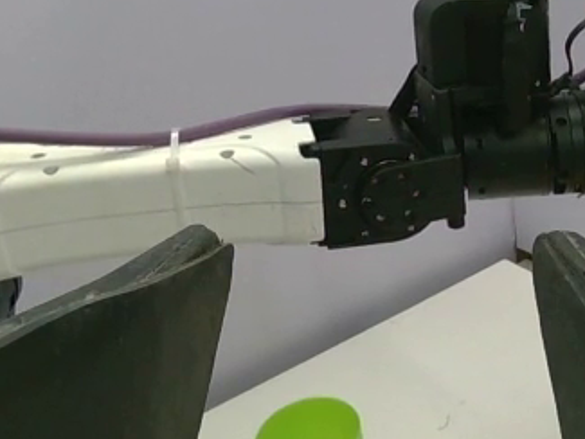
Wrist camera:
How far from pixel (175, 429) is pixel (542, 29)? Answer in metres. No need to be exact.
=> Straight line: 0.29 metres.
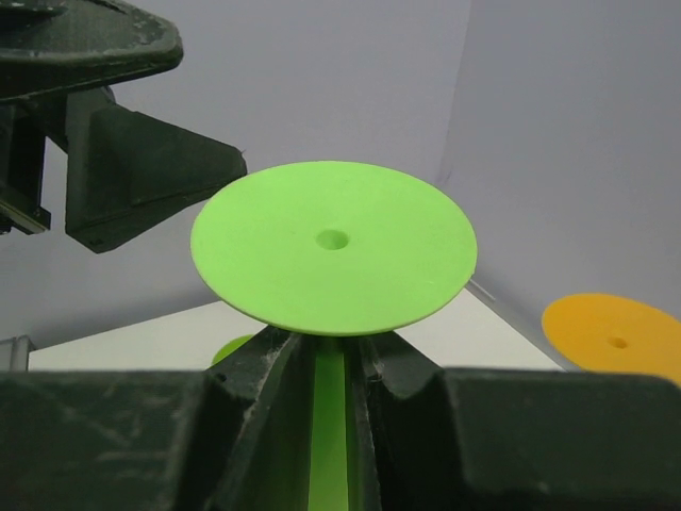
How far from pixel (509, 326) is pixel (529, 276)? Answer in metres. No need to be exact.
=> Straight line: 0.09 metres.
